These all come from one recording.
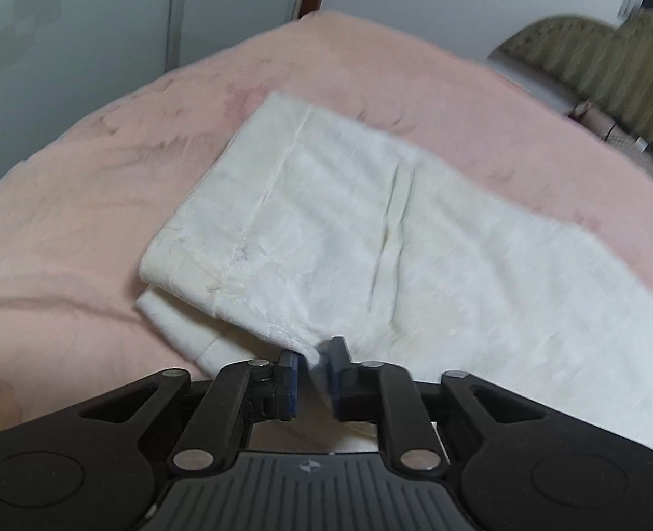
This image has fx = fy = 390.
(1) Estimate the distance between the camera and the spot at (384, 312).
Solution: 18.1 cm
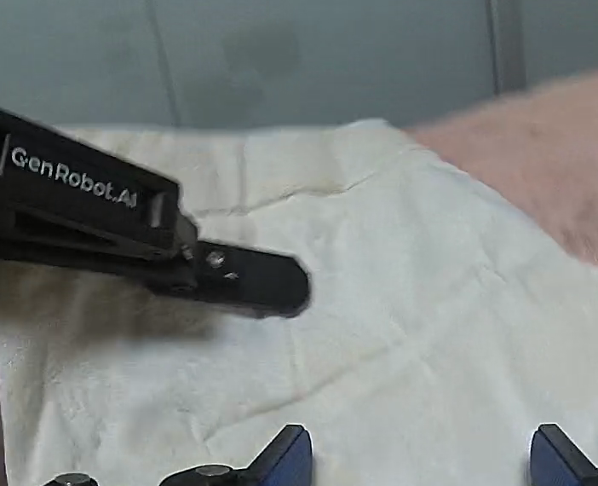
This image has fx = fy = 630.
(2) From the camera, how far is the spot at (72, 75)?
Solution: 66.1 cm
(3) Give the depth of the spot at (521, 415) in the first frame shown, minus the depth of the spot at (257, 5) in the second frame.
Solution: -64.1 cm
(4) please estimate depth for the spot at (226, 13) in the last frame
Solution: 70.7 cm
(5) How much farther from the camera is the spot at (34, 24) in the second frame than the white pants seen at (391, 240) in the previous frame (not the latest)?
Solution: 41.2 cm
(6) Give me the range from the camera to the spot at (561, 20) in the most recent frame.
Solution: 92.3 cm
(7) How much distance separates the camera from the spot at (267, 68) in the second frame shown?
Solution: 75.5 cm
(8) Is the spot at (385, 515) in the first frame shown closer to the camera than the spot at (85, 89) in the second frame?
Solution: yes
